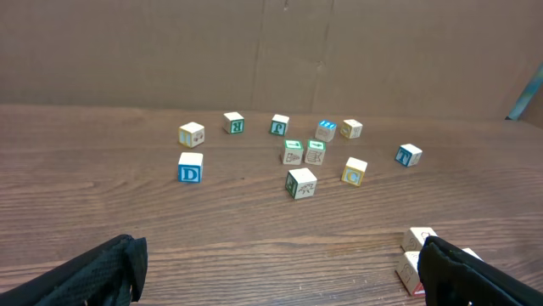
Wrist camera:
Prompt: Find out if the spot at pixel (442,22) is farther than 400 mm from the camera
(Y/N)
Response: Y

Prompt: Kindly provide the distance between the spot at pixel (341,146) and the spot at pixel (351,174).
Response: 125 mm

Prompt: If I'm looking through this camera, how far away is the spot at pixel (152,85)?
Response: 563 mm

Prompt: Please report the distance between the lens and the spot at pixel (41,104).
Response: 524 mm

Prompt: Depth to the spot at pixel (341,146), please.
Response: 545 mm

